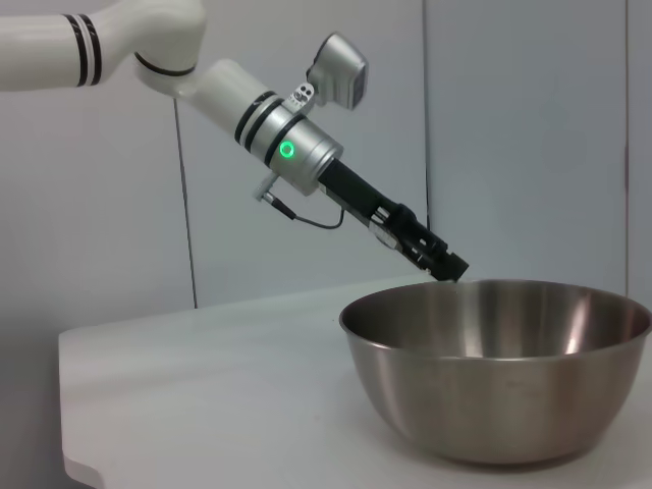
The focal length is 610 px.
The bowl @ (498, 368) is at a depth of 0.379 meters.
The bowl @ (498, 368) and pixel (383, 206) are 0.211 meters apart.
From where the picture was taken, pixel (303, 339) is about 0.740 meters away.
